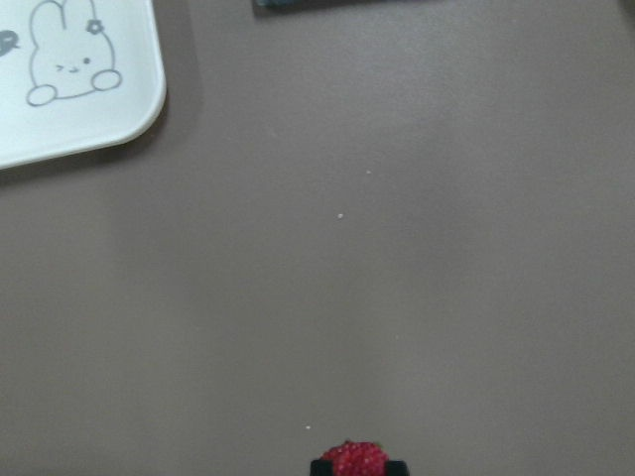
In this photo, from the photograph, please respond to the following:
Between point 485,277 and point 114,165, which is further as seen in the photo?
point 114,165

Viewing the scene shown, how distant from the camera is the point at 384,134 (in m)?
0.23

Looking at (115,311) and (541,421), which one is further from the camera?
(115,311)

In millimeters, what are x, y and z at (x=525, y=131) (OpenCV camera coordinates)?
(103, -52, 228)

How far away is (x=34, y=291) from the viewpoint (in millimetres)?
254

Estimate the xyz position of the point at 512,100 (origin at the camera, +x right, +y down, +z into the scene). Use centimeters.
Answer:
(9.7, -6.8, 22.9)

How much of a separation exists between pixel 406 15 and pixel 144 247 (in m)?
0.18

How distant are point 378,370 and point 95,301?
0.511 ft

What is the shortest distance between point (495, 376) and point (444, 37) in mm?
172

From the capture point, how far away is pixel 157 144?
0.25 m

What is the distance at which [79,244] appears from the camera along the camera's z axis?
25.1cm

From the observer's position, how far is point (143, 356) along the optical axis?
244 millimetres

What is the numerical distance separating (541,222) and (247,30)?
181 mm

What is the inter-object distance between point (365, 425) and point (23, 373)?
0.19 m

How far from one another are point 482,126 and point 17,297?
267mm

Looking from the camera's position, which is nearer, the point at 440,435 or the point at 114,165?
the point at 440,435

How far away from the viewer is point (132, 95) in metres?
0.24

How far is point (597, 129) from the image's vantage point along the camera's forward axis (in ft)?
0.74

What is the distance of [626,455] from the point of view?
0.716 feet

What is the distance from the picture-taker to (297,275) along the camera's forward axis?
23.6cm

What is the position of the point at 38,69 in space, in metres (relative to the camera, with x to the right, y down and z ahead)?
(-0.155, -0.092, 0.252)
